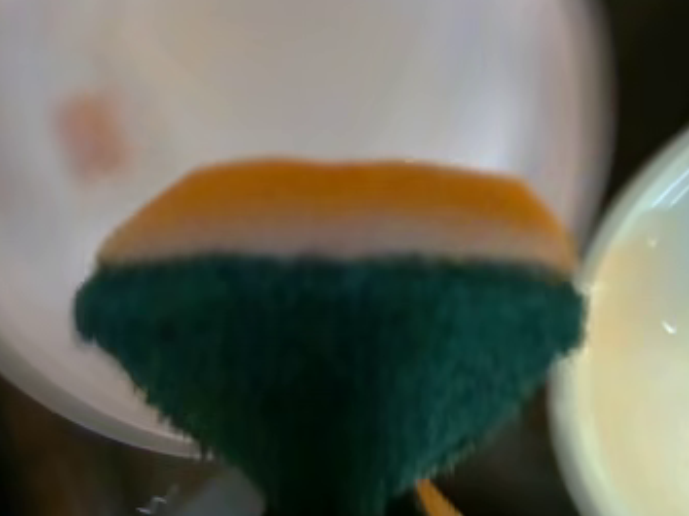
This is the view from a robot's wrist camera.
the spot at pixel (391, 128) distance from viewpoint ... 20.7 cm
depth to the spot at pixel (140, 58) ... 20.6 cm
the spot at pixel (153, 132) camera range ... 21.0 cm
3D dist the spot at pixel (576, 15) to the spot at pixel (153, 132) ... 13.6 cm
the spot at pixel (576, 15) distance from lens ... 20.3 cm
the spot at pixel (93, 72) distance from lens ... 20.7 cm
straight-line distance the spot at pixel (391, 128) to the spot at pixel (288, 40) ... 4.1 cm
